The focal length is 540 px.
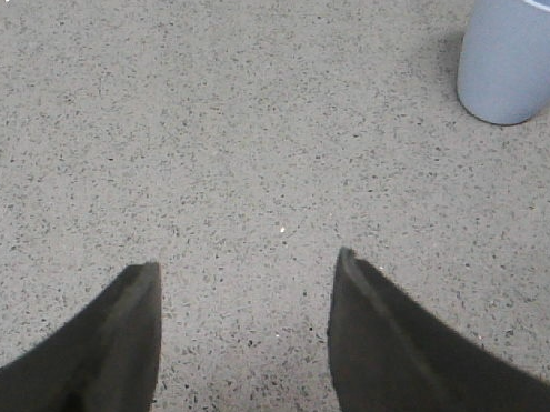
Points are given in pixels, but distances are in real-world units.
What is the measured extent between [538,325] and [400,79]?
0.605 ft

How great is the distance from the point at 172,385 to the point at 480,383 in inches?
9.29

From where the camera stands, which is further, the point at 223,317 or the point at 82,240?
the point at 82,240

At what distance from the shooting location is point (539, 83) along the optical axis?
0.327m

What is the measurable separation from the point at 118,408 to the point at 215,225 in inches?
9.64

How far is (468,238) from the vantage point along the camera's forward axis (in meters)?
0.331

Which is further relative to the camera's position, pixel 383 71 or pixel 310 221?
pixel 383 71

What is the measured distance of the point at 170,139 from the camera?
1.192 ft

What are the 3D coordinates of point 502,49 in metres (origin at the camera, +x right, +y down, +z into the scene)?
(0.129, -0.089, 0.313)

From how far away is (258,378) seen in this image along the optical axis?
28.9 centimetres

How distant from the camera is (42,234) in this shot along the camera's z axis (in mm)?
326

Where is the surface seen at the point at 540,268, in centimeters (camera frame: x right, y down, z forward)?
(15.0, 3.5, 32.4)

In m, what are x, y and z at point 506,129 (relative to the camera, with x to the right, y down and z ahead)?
(0.153, -0.051, 0.372)

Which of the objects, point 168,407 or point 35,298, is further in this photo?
point 35,298

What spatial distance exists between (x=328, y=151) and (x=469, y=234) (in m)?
0.099

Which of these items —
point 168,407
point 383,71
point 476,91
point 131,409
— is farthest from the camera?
point 383,71

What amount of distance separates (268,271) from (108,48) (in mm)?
219

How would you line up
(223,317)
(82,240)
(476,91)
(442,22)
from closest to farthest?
1. (223,317)
2. (82,240)
3. (476,91)
4. (442,22)

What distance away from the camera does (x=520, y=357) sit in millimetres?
299

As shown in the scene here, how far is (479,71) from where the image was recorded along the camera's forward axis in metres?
0.341

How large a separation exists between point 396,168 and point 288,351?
0.137 m

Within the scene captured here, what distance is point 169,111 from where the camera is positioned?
1.232 feet

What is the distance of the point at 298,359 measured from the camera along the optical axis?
294mm
